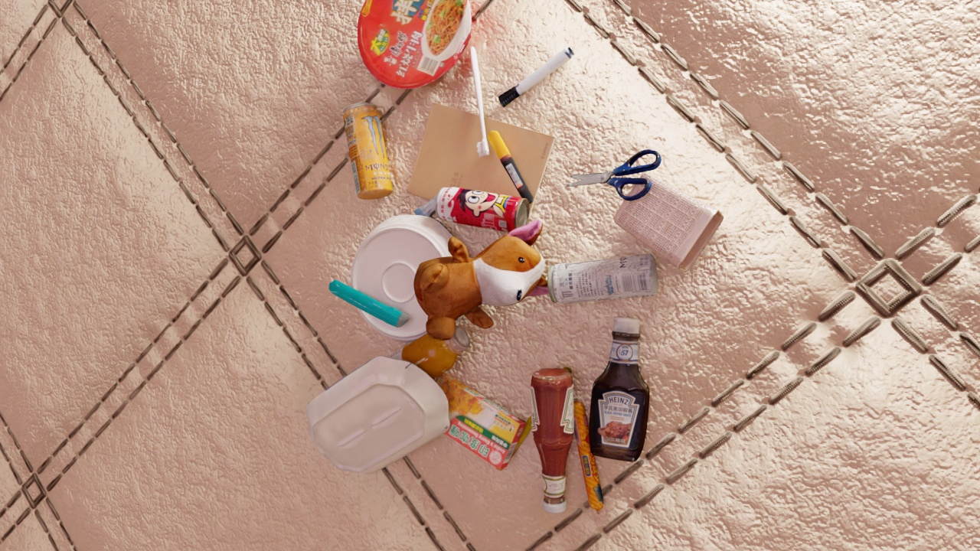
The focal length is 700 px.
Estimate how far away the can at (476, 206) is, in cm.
104.1
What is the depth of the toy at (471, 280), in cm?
98.6
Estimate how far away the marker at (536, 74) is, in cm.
104.0
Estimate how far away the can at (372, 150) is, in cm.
112.2
